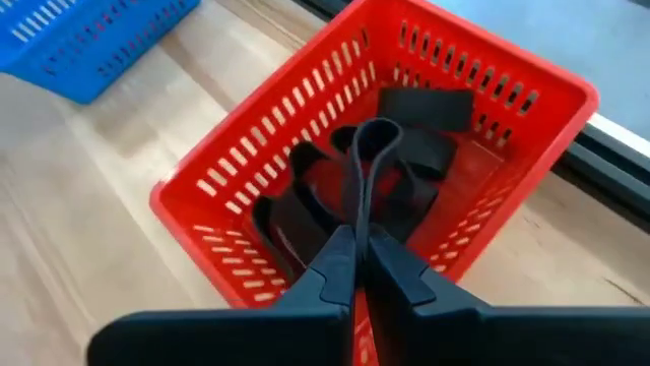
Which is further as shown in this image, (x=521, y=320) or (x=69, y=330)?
(x=69, y=330)

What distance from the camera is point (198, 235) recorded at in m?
0.137

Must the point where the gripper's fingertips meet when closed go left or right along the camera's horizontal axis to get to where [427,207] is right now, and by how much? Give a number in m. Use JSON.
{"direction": "right", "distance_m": 0.035}

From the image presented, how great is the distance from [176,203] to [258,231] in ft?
0.128

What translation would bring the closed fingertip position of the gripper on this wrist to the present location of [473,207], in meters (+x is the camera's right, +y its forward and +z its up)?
(0.059, 0.052, 0.007)

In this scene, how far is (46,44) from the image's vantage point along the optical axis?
19.3 centimetres

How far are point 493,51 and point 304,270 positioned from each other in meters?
0.123

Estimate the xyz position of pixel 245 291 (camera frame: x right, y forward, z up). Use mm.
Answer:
(-33, 126, -41)

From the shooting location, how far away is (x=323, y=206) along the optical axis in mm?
151

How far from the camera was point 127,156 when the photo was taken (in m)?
0.220

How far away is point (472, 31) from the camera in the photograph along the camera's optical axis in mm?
140

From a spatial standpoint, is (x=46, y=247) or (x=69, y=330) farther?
(x=46, y=247)

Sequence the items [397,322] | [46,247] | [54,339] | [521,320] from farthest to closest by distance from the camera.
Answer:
[46,247], [54,339], [397,322], [521,320]

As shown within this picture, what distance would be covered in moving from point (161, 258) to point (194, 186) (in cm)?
6.9

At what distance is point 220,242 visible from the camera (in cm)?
14.6

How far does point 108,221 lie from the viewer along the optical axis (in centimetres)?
20.4

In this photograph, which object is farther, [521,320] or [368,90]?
[368,90]

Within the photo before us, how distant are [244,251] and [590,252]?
0.535ft

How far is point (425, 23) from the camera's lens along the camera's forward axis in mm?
153

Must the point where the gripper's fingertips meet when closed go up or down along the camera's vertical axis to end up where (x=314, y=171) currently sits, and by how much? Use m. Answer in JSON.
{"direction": "up", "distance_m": 0.025}

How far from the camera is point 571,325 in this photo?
1.35 inches

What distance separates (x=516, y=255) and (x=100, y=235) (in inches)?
9.29

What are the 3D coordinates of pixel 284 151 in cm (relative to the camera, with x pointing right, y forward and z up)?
(-2.5, 17.7, 1.7)

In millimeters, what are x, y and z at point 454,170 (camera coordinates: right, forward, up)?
(65, 175, 7)

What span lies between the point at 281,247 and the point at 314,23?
166 mm

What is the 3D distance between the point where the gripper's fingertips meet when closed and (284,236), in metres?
0.050

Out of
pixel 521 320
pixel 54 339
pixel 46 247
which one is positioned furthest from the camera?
pixel 46 247
